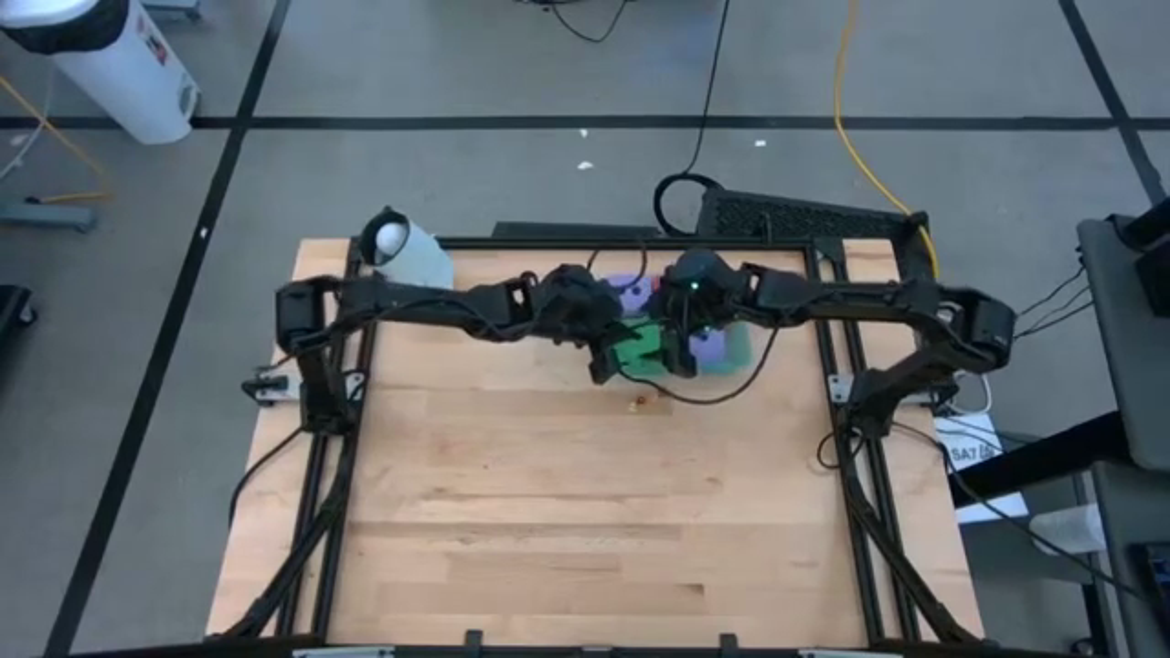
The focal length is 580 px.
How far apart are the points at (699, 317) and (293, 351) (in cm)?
55.0
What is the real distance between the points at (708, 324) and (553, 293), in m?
0.248
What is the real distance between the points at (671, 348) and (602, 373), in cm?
11.4
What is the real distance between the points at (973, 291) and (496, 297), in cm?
59.5
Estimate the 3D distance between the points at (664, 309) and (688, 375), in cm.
11.5
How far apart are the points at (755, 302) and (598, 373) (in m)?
0.248
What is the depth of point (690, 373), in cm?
89.5
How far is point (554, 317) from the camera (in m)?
0.820
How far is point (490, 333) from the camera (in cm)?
80.4
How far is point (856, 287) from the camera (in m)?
0.732
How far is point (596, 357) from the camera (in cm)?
87.6
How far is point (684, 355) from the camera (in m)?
0.891
